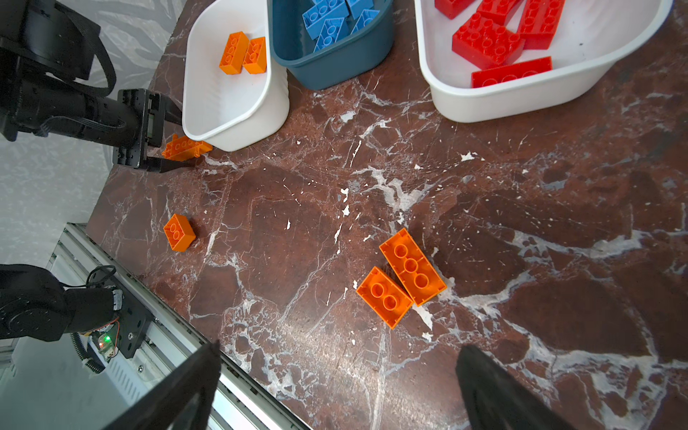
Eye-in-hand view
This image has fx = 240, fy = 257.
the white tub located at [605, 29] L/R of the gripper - right
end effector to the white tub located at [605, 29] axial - 201 mm
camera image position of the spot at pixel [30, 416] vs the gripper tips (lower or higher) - lower
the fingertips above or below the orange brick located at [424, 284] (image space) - below
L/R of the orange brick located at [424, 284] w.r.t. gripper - right
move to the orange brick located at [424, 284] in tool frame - right by 86 mm; down by 68 mm; forward by 114 mm
